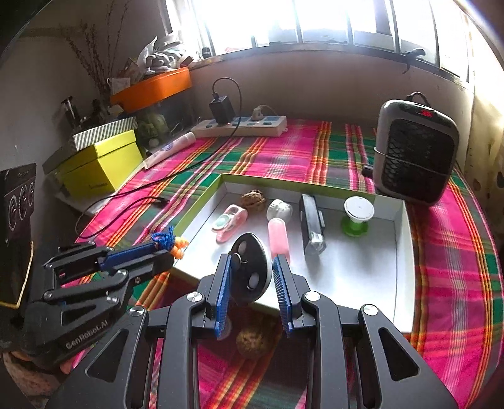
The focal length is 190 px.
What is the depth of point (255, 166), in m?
0.325
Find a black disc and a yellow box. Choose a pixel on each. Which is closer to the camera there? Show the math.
Black disc: pixel (250, 272), depth ≈ 10.8 cm
Yellow box: pixel (101, 164), depth ≈ 33.2 cm
Depths: 10.8 < 33.2
Closer: black disc
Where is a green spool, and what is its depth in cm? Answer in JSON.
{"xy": [356, 217], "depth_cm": 17.3}
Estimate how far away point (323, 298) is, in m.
0.075
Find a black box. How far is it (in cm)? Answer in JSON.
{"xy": [310, 225], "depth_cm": 18.2}
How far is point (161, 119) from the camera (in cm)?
49.1
